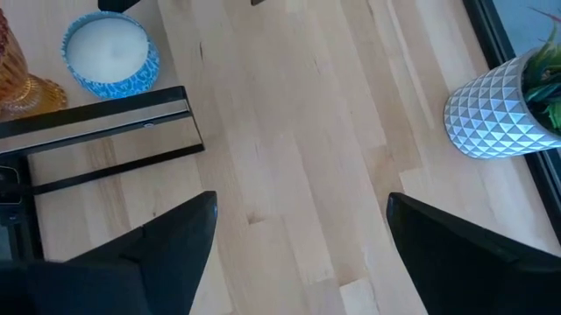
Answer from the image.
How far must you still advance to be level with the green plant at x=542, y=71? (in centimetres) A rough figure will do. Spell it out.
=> twenty-six centimetres
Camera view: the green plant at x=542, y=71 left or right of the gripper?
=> right
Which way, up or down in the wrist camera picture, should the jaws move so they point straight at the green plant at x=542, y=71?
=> up
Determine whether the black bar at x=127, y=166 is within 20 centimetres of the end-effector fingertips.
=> no
